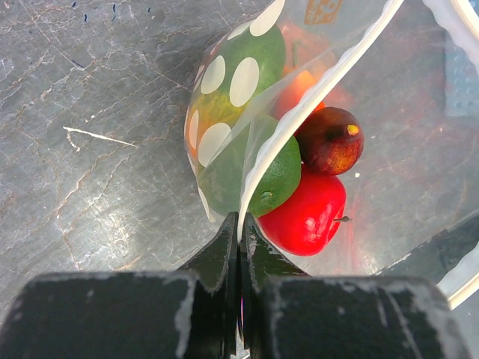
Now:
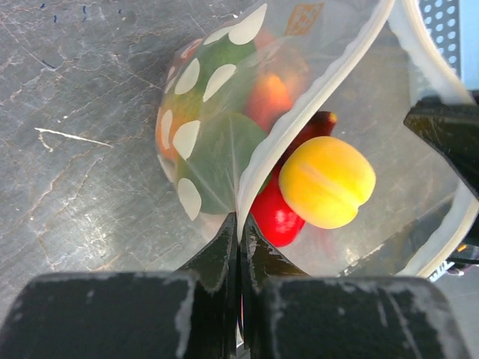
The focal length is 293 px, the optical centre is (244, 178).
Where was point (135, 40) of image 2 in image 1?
[163, 39]
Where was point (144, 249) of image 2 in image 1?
[166, 251]
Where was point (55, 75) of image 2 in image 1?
[84, 75]
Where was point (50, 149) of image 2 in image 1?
[77, 149]
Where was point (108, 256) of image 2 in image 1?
[131, 256]
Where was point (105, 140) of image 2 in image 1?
[131, 140]
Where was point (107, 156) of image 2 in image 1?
[132, 157]
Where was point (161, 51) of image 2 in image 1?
[189, 51]
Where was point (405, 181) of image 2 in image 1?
[436, 189]
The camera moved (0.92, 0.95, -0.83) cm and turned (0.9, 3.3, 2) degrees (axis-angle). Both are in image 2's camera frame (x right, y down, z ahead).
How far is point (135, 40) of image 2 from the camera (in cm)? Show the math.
Match in image 1: (163, 39)
Lens distortion: small
Corrected for the turn = (163, 39) rotated by (-0.9, -3.3, -2) degrees = (140, 45)
Shift in x = 140 - 135 = 5 px, too small to triangulate
Depth ≈ 29.6 cm
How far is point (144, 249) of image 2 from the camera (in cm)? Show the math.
Match in image 1: (166, 251)
Lens distortion: small
Corrected for the turn = (166, 251) rotated by (-0.9, -3.3, -2) degrees = (150, 260)
Shift in y = 260 - 249 = 11 px
Pixels from centre = 260 - 178 = 82 px
Depth = (focal length · move down - pixels from centre · move ahead) / shift = (293 · 0.95 - 82 · (-0.83)) / 11 = (278.35 - (-68.06)) / 11 = 346.41 / 11 = 31.5 cm
